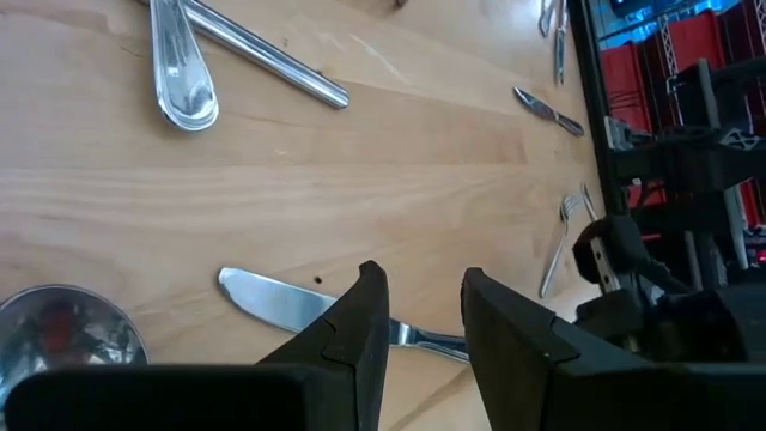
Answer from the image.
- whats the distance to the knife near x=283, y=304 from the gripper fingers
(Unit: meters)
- Approximately 0.085 meters.
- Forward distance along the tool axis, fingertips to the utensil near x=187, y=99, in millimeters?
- Approximately 57 millimeters.
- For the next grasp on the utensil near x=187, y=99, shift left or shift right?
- Left.
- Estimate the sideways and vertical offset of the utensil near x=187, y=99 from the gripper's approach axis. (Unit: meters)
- Left: 0.087 meters / up: 0.048 meters.
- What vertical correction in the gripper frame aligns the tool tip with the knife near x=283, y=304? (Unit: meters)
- Down: 0.039 meters.
